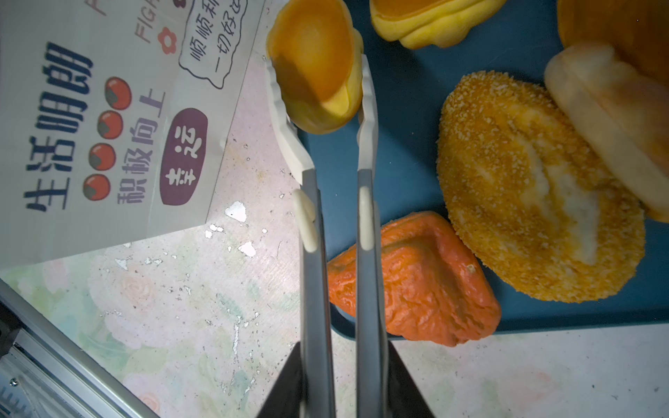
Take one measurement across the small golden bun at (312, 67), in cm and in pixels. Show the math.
Real span ≈ 4.7 cm
Edge pixels: (274, 67), (361, 67)
Apparent span = 361 − 274 = 87 px
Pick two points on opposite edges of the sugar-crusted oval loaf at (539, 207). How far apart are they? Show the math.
Real span ≈ 16.8 cm
Edge pixels: (447, 98), (613, 295)
Apparent span = √((613 − 447)² + (295 − 98)²) = 258 px
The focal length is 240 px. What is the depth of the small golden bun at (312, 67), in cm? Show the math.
Distance from the camera = focal length × real span / apparent span = 240 × 4.7 / 87 = 13.0 cm
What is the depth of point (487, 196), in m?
0.145
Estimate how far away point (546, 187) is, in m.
0.127
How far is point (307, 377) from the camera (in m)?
0.071
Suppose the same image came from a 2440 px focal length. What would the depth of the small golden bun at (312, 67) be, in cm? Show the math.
Distance from the camera = focal length × real span / apparent span = 2440 × 4.7 / 87 = 131.8 cm
